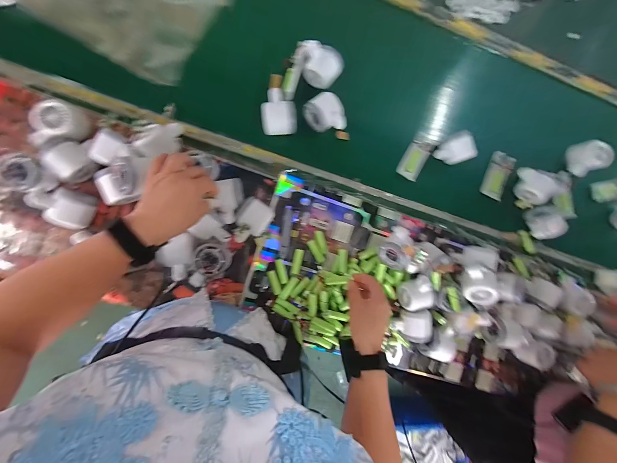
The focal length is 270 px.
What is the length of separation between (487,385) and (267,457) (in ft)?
1.988

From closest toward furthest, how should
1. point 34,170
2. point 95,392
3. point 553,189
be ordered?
point 95,392, point 34,170, point 553,189

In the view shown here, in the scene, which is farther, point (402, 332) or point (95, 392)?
point (402, 332)

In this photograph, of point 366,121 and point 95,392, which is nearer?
point 95,392

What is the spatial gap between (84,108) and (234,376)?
539mm

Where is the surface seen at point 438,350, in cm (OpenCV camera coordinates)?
(25.8, 23.6, 53.7)

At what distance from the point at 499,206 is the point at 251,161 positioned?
56.0 cm

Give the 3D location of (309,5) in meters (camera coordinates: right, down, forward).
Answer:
(0.001, -0.447, 0.534)

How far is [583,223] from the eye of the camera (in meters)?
0.725

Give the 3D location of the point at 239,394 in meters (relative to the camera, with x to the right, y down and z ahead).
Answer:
(-0.052, 0.122, 0.202)

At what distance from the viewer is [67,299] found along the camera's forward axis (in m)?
0.278

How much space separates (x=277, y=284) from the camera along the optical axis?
52.9 cm

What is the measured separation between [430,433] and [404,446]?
0.131 metres

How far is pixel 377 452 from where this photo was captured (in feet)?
1.172

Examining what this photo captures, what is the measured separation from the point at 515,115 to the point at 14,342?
1.215 metres

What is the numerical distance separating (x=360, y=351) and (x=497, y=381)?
414mm

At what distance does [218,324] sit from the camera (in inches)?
15.41

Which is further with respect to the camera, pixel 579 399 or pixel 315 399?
pixel 315 399

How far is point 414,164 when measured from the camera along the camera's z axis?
58.2 centimetres

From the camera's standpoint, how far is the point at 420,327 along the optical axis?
0.529m

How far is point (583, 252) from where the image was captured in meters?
0.735

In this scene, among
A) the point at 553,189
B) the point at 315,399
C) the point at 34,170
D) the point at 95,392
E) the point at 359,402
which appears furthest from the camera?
the point at 315,399

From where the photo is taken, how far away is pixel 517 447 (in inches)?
19.68
